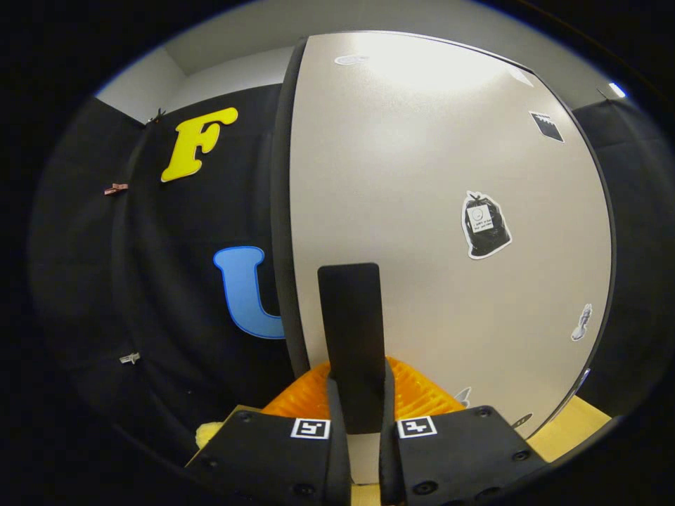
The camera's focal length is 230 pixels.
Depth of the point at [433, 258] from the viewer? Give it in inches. 5.5 in
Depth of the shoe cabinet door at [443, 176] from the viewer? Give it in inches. 5.4 in
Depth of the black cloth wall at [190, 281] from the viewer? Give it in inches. 22.0 in
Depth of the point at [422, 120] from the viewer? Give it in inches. 5.4 in
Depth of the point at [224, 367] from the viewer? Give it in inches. 21.7 in
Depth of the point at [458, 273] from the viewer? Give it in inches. 5.5 in
